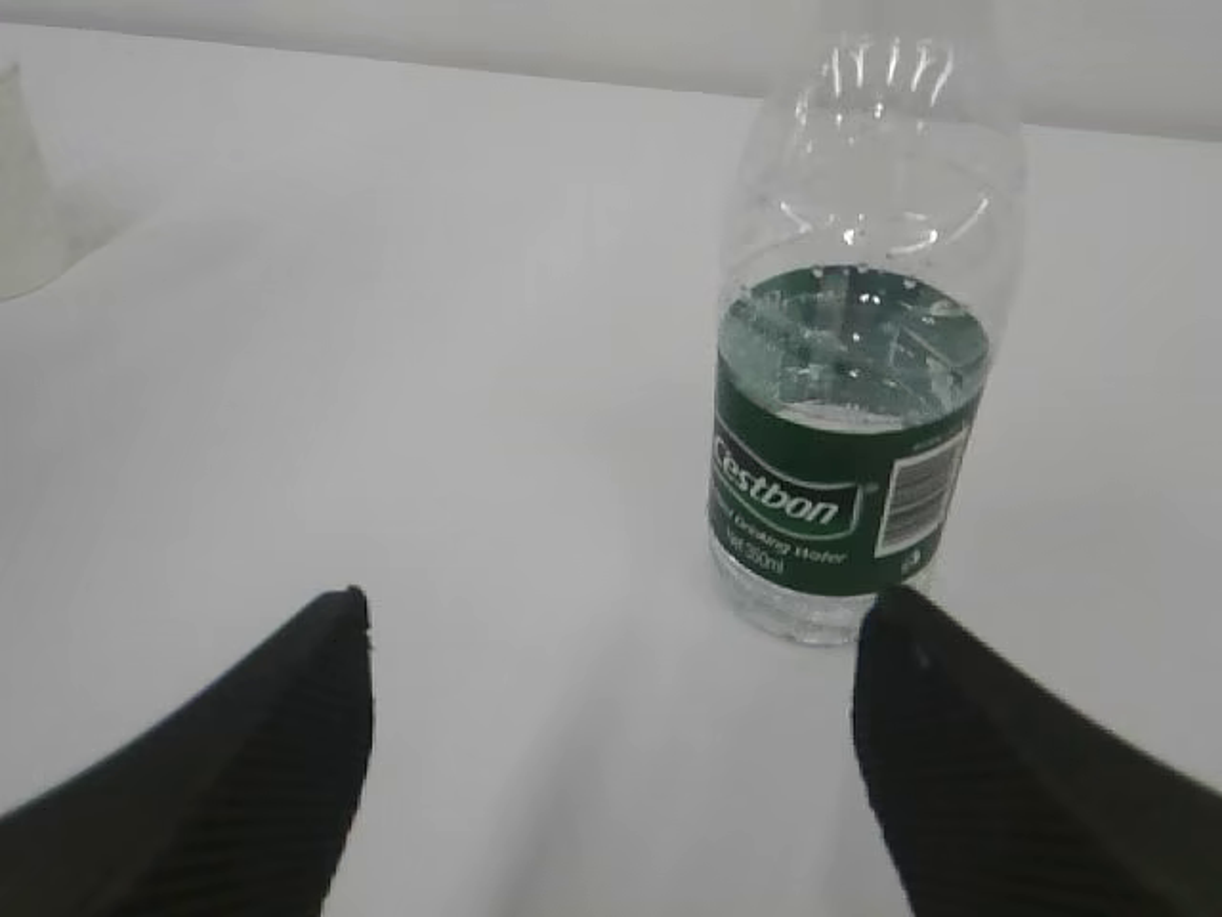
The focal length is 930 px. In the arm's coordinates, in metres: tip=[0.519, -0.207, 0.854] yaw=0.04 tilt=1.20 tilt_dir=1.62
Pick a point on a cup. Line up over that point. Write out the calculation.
Cup: at (25, 193)
Where the gripper would land: (613, 898)
Offset right in the image ≈ -0.230 m
Offset up in the image ≈ 0.270 m
Image right, in the arm's axes = (cos(yaw), sin(yaw)) = (cos(0.04), sin(0.04)) = (0.999, 0.040)
Image up, in the arm's axes = (-sin(yaw), cos(yaw)) = (-0.040, 0.999)
Move = offset right × image right + offset up × image up = -0.230 × (0.999, 0.040) + 0.270 × (-0.040, 0.999) = (-0.241, 0.261) m
New position = tip + move = (0.519, -0.207) + (-0.241, 0.261) = (0.278, 0.054) m
Distance to move = √((-0.241)² + 0.261²) = 0.355 m
Lined up before the move (within 0.02 m)? 0.355 ≥ 0.02, so no
